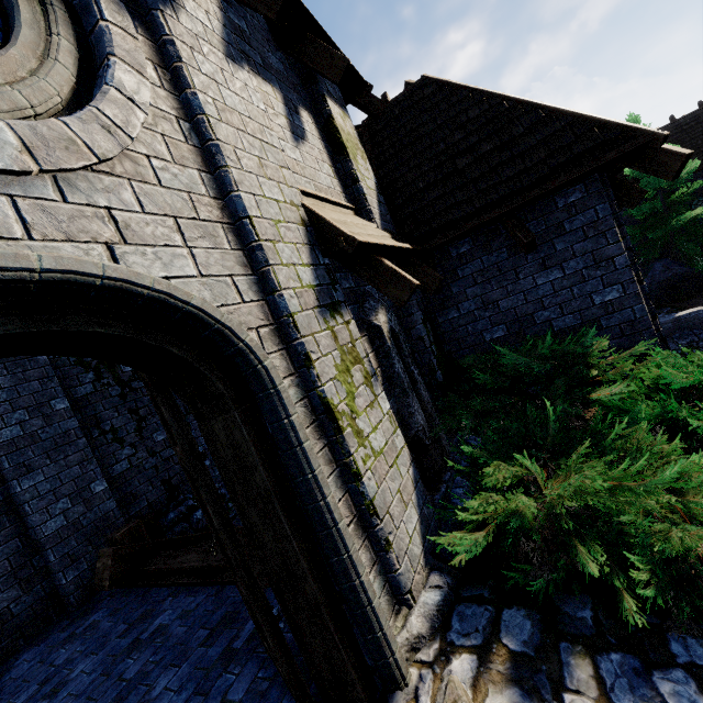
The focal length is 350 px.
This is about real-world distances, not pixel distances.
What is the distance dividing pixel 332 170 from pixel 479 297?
2.98 meters

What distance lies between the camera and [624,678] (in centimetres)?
196

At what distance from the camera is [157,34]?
2.39 metres

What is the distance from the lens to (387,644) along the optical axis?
2207mm

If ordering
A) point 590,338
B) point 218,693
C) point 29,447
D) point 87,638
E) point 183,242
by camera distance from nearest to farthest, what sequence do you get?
point 183,242, point 218,693, point 590,338, point 87,638, point 29,447

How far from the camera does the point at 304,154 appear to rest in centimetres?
419

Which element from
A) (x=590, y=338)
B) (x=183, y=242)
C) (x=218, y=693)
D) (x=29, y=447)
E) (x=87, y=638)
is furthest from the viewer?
(x=29, y=447)

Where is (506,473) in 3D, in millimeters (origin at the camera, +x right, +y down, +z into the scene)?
(1291, 1017, 2920)

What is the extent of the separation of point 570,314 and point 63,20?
238 inches

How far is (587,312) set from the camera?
5.18 meters

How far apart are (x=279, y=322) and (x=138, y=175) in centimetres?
116

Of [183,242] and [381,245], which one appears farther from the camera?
[381,245]

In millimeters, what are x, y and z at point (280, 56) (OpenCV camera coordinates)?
(-922, -3838, 4574)

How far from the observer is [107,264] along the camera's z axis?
1466mm

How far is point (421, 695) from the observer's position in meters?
2.14

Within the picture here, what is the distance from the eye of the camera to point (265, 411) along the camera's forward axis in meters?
2.12

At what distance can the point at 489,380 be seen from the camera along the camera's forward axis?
4.52 m

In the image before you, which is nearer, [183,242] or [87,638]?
[183,242]

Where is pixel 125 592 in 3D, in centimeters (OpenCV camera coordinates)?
(-322, 344, 501)

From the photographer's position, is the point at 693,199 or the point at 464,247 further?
the point at 693,199

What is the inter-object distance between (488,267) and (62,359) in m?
7.46

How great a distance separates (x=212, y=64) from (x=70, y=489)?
6148 mm

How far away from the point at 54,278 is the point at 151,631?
437 cm
